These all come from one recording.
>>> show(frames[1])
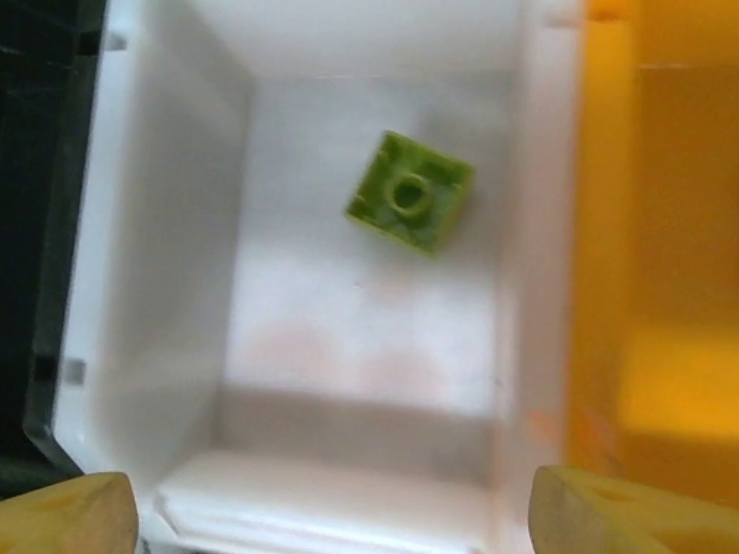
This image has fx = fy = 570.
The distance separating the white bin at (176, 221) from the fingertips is 107 millimeters.
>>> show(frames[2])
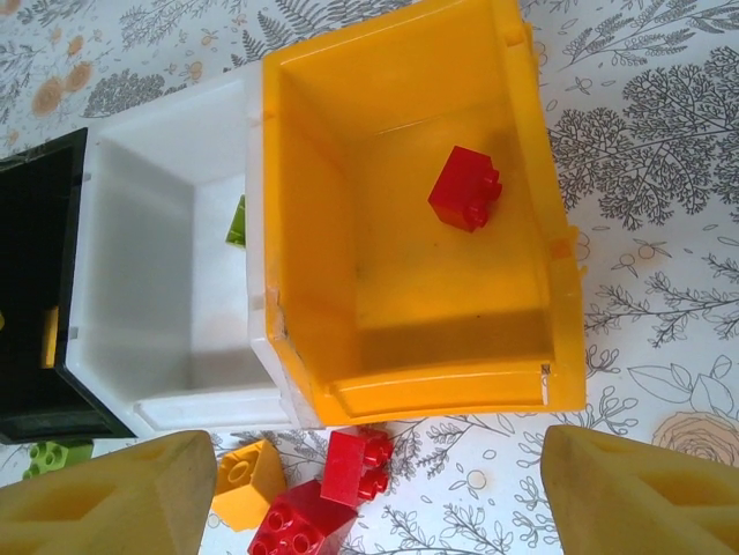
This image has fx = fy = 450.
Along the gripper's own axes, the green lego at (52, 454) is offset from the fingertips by 212 millimeters left, 159 millimeters down and 150 millimeters forward.
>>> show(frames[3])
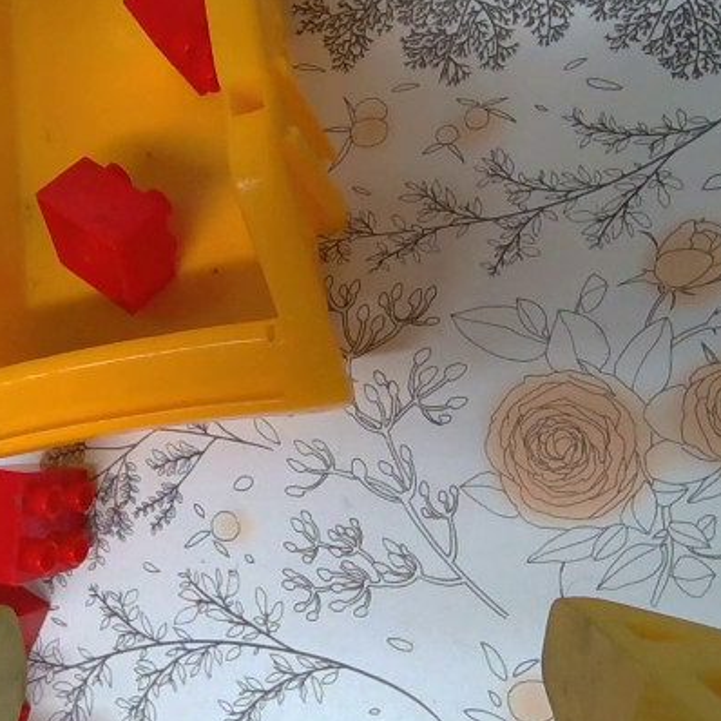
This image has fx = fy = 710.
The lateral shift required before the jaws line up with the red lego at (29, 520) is 70 millimeters left.
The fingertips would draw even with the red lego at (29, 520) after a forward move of 93 millimeters.
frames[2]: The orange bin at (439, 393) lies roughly 105 millimeters from the fingertips.
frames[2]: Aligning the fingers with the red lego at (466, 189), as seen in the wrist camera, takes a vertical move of 18 millimeters up.
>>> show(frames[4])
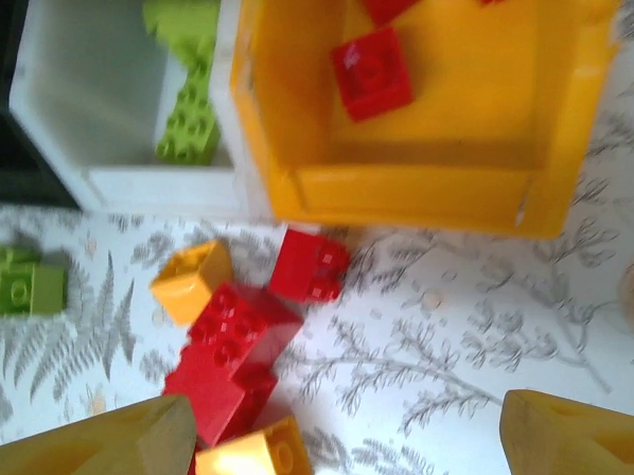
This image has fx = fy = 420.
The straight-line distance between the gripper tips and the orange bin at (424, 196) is 96 millimeters.
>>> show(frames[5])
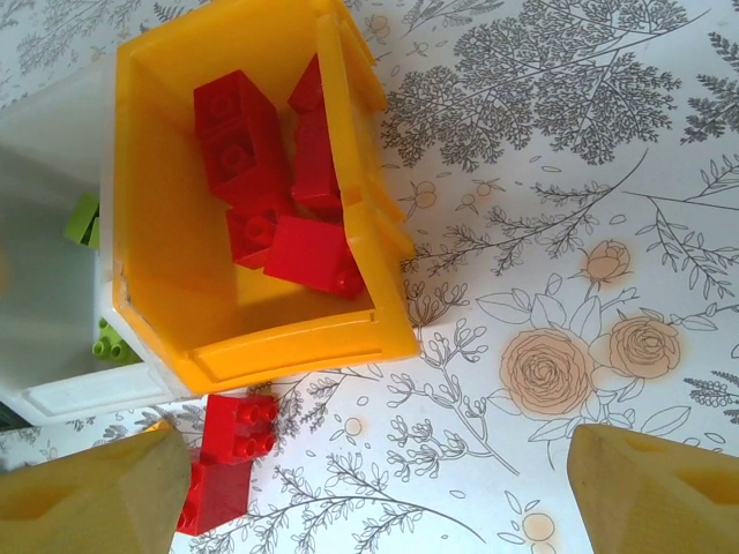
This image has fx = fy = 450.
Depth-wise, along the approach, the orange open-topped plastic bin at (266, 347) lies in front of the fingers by 104 millimeters.
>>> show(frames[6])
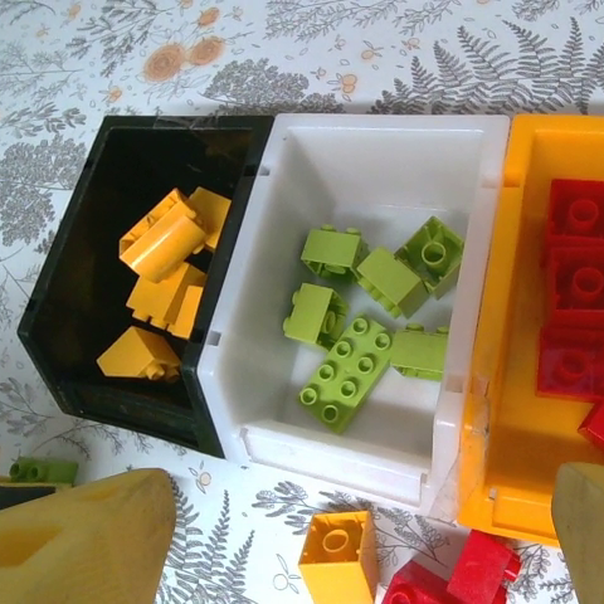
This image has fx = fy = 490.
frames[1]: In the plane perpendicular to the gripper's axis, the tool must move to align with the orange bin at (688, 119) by 117 millimeters right and 41 millimeters up.
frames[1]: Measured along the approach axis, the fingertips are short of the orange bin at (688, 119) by 117 millimeters.
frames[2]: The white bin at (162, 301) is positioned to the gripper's left.
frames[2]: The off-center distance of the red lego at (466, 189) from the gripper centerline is 45 millimeters right.
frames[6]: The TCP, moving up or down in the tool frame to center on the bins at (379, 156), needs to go 32 millimeters up.
